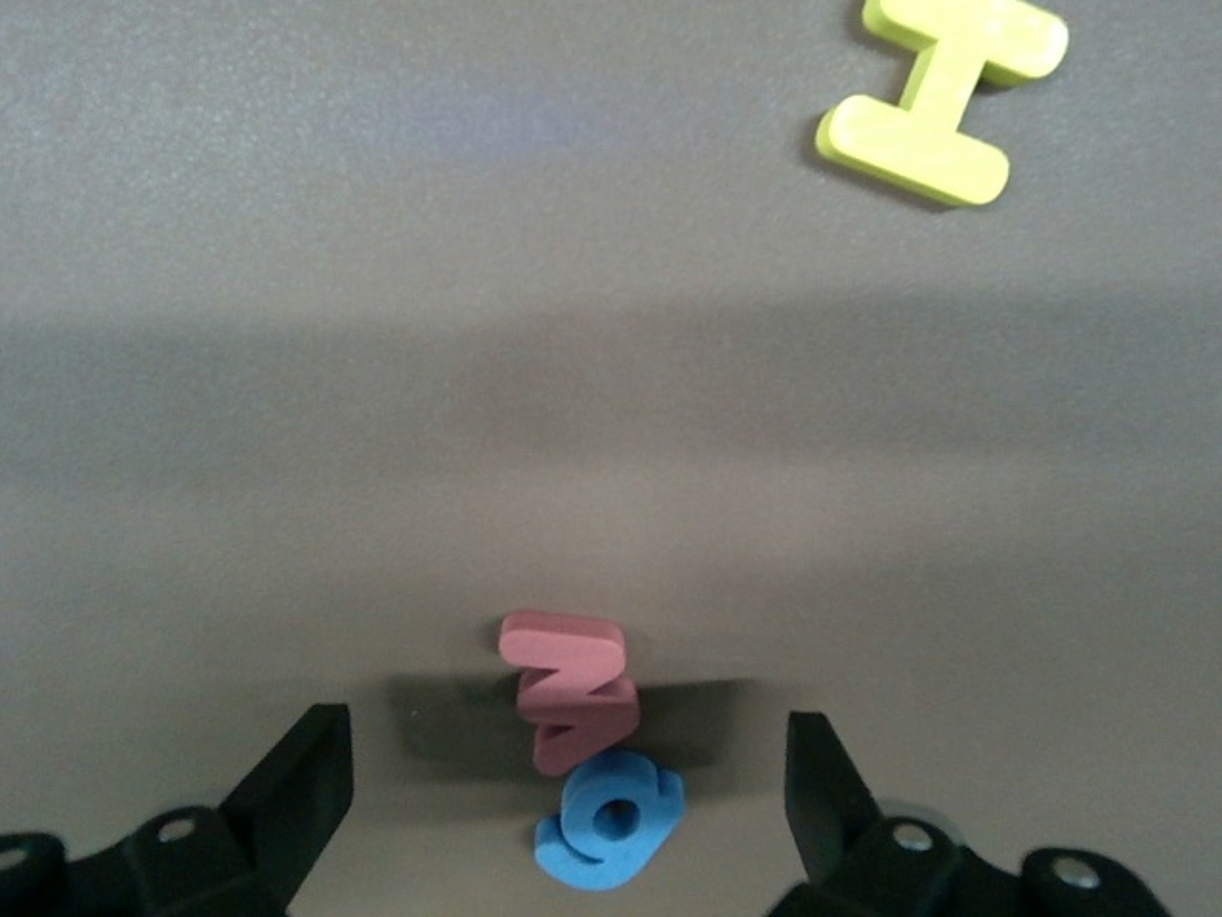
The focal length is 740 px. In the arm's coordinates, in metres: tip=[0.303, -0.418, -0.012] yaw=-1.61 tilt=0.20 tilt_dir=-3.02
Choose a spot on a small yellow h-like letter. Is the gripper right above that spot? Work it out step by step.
Small yellow h-like letter: at (909, 144)
Going straight down, the gripper lands at: (570, 746)
Error right in the picture ≈ 0.060 m
Error up in the picture ≈ 0.121 m
Picture right, in the arm's axes = (cos(yaw), sin(yaw)) = (cos(-1.61), sin(-1.61)) = (-0.039, -0.999)
Picture up, in the arm's axes = (-sin(yaw), cos(yaw)) = (0.999, -0.039)
Move = error right * picture right + error up * picture up = 0.060 * (-0.039, -0.999) + 0.121 * (0.999, -0.039) = (0.119, -0.065) m
New position = tip + move = (0.303, -0.418) + (0.119, -0.065) = (0.422, -0.483) m
Distance to move = sqrt(0.119^2 + (-0.065)^2) = 0.136 m
Lined up (within 0.02 m)? 0.136 >= 0.02, so no
